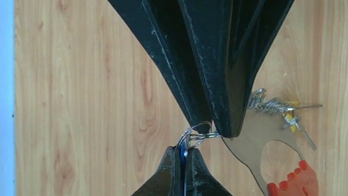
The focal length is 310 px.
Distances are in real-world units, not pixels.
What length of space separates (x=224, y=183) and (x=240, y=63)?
0.298 metres

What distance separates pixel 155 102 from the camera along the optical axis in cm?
45.0

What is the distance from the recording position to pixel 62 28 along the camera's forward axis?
567 mm

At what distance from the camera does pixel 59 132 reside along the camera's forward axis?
1.849 ft

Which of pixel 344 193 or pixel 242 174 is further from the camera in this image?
pixel 242 174

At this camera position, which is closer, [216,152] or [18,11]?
[216,152]

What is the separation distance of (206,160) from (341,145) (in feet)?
0.540

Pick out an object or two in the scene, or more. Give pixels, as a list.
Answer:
- thin metal plate (260,142)
- curved red clip (294,192)
- small silver keyring (198,138)

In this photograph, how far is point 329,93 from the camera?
326 millimetres

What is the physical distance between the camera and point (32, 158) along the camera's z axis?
60.3 cm

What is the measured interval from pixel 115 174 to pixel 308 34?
1.132ft

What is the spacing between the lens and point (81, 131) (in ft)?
1.743

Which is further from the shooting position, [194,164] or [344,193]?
[344,193]

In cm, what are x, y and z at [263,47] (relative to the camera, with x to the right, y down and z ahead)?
(3.9, -2.2, 13.3)

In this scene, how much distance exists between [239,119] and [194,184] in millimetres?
42

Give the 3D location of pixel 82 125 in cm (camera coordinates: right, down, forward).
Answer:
(-15.7, 4.8, 53.0)

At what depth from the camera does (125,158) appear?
1.563ft

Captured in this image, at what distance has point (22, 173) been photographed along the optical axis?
0.619 metres
